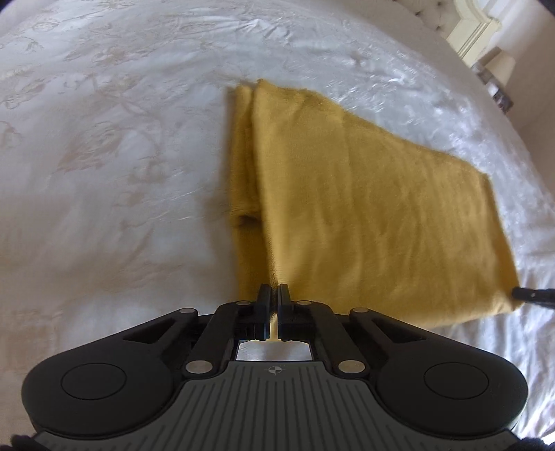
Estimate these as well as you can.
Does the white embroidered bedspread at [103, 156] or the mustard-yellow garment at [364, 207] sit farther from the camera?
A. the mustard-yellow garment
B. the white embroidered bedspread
A

